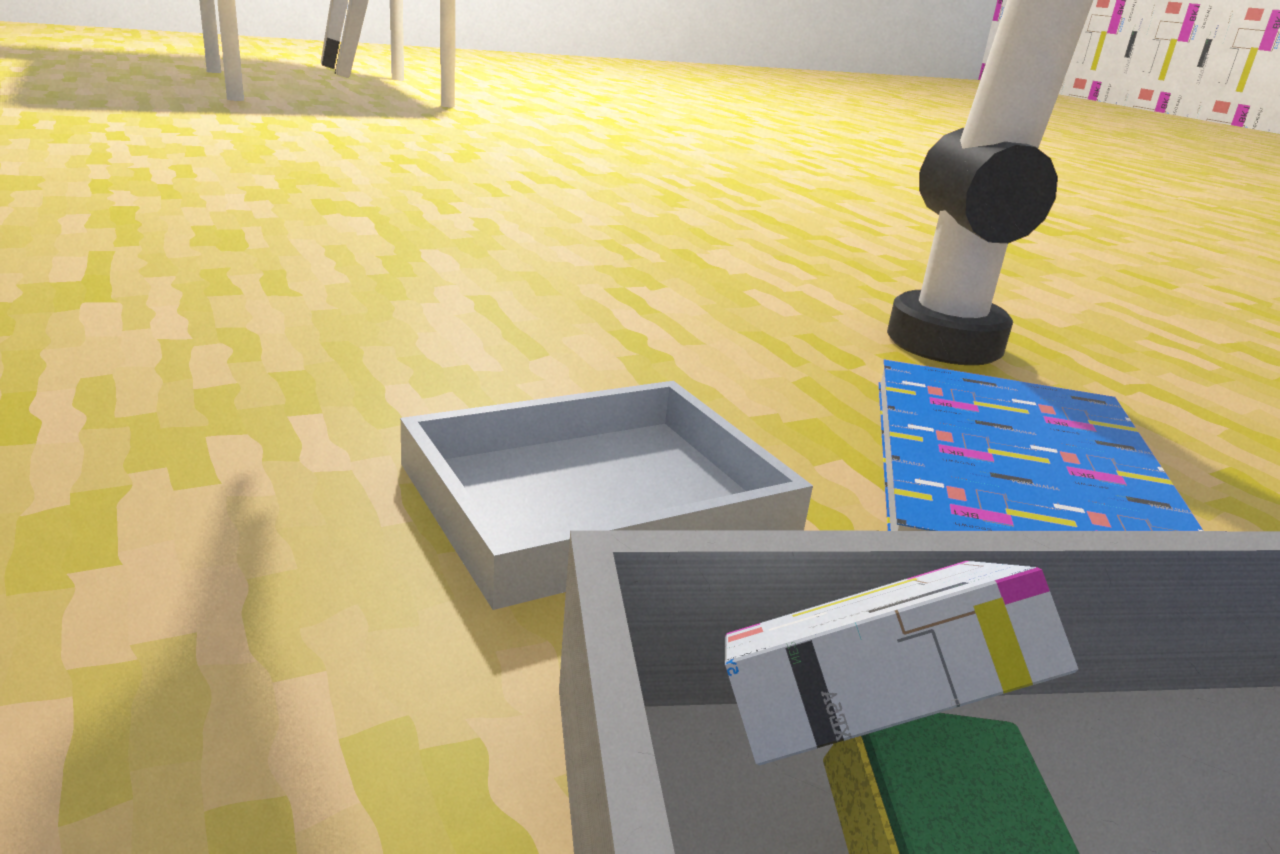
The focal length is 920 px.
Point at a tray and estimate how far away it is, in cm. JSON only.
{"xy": [588, 479], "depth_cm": 51.2}
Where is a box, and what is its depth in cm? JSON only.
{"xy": [894, 656], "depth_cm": 23.8}
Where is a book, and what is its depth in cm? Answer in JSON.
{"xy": [1015, 458], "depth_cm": 55.0}
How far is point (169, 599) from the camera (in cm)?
39.1
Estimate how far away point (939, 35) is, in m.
3.815
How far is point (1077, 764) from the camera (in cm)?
35.0
